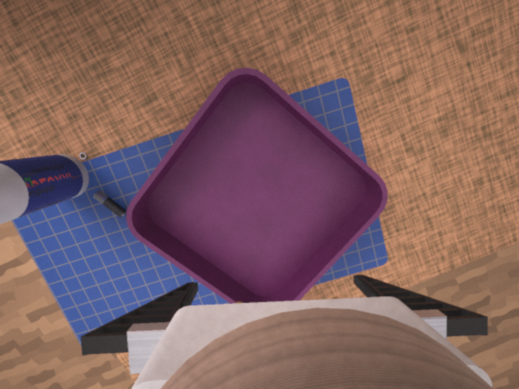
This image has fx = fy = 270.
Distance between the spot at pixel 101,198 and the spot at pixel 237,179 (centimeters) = 20.8
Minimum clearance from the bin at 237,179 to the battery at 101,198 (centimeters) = 2.4
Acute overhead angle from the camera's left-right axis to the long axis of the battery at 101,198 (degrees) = 41
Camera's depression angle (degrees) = 77
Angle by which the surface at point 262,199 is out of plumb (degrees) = 90
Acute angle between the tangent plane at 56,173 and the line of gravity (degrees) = 0
